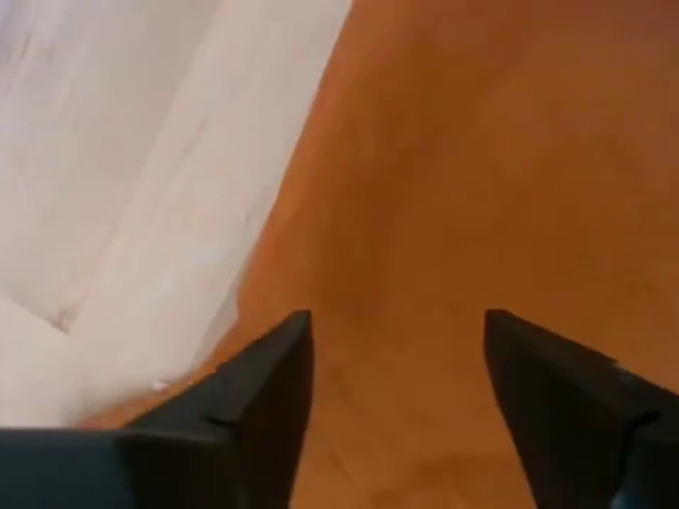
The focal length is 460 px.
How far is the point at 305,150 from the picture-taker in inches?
5.81

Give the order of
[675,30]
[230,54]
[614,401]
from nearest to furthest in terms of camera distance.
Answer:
1. [614,401]
2. [675,30]
3. [230,54]

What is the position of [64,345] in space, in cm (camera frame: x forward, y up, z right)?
(17.5, -3.4, -10.3)

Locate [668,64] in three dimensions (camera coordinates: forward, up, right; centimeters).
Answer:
(12.4, 5.3, 9.2)

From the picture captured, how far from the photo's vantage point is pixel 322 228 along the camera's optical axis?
15.0 cm

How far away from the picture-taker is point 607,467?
0.200 ft

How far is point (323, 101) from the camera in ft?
0.473

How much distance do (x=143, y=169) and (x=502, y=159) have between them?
11.8cm

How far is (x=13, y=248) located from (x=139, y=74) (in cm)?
8.2

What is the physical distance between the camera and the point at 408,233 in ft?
0.475

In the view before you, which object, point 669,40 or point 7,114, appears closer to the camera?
point 669,40

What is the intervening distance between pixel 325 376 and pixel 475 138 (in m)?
0.092

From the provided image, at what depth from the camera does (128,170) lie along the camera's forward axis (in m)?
0.160

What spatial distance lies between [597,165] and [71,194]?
17.4 cm

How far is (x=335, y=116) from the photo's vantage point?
14.4 cm

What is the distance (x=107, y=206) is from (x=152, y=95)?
4.2 cm

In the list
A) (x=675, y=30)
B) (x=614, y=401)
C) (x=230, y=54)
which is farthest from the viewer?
(x=230, y=54)

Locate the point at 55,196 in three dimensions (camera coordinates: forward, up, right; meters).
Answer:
(0.167, 0.021, -0.101)

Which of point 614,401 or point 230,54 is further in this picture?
point 230,54

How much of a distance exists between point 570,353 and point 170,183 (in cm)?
13.2

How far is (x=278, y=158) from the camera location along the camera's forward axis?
15.0cm

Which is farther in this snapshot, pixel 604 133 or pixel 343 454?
pixel 343 454

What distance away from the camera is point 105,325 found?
0.170 metres
